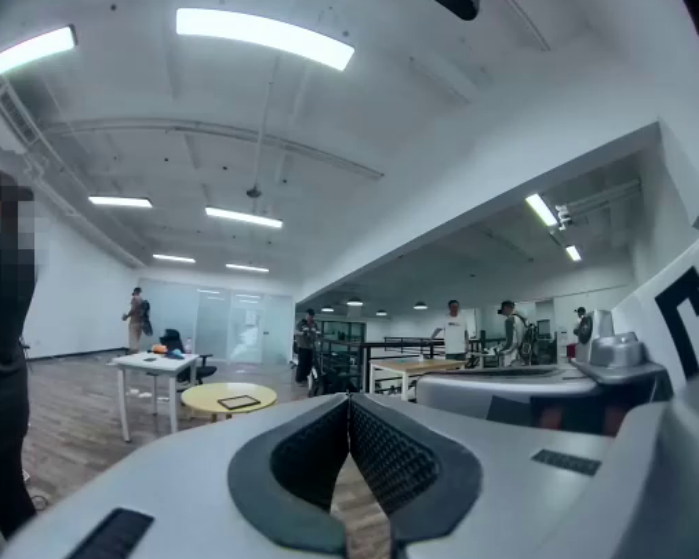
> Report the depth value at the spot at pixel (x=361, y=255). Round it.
11 feet
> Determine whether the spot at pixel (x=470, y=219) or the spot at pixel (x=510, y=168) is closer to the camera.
the spot at pixel (x=510, y=168)
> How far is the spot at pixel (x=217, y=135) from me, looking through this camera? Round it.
7 feet
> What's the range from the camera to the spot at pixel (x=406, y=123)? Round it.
7 feet
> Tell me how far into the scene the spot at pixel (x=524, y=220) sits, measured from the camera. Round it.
12 feet
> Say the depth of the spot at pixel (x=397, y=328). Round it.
24 feet
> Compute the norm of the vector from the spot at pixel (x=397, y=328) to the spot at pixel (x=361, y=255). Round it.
16 feet
